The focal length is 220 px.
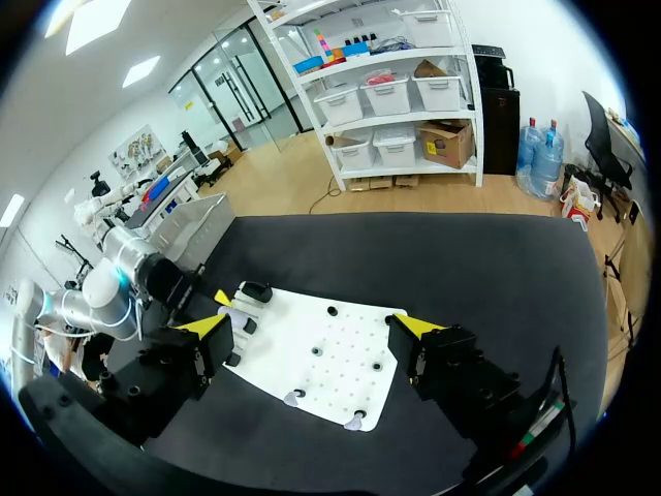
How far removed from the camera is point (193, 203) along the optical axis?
654 millimetres

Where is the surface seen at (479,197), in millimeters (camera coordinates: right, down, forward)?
(1154, -308, 1225)

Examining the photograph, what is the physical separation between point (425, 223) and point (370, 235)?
0.098m

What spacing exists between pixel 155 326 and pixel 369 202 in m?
1.564

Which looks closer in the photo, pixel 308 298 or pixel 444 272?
pixel 444 272

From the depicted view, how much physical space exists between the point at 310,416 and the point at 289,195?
207.2 centimetres

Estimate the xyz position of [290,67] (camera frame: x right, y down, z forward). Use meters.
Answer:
(-0.181, -1.162, 1.116)

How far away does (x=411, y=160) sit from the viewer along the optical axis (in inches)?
55.82

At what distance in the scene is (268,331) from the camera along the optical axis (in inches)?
12.03

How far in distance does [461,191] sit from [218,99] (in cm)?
430.2

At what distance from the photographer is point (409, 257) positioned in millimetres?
307

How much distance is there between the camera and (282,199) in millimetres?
2150

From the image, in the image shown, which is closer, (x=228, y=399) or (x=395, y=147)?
(x=228, y=399)

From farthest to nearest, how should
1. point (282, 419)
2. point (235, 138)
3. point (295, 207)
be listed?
point (235, 138) → point (295, 207) → point (282, 419)

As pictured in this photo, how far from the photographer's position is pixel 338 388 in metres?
0.215

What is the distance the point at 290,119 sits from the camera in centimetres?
338.7

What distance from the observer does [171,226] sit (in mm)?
684

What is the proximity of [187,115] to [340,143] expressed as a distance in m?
4.150

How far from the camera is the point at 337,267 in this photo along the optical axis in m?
0.350

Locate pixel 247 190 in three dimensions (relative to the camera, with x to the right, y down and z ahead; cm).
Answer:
(-90.3, -64.7, 265.8)

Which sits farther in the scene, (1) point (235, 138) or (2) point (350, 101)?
(1) point (235, 138)

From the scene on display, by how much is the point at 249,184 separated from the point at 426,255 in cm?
280.6

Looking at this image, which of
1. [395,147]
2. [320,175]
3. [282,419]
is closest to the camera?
[282,419]
